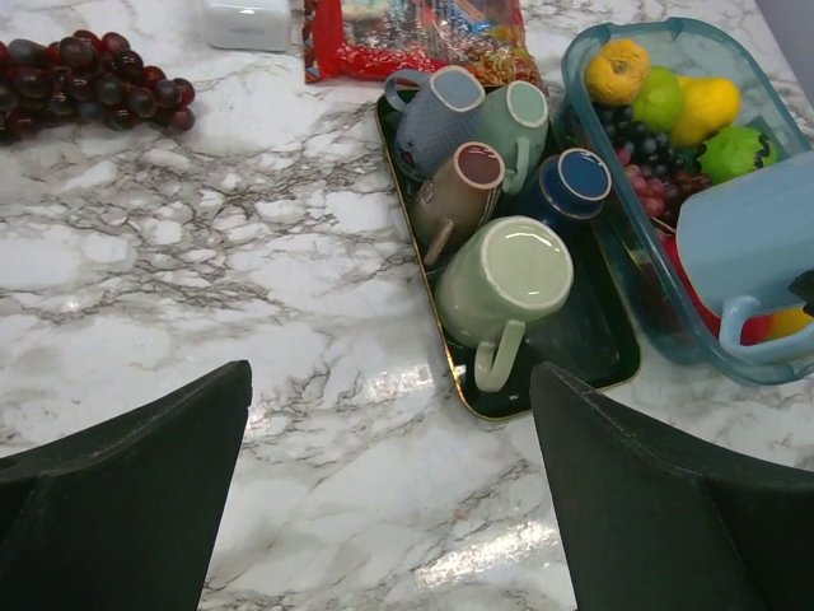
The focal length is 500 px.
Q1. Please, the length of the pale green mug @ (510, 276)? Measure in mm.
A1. 112 mm

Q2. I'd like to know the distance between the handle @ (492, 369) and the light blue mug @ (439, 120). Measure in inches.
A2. 7.9 in

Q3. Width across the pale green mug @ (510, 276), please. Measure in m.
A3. 0.079 m

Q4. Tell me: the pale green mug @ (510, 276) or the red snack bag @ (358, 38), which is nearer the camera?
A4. the pale green mug

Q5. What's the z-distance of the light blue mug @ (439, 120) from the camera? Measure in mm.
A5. 396 mm

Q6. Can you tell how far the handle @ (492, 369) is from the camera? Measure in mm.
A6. 371 mm

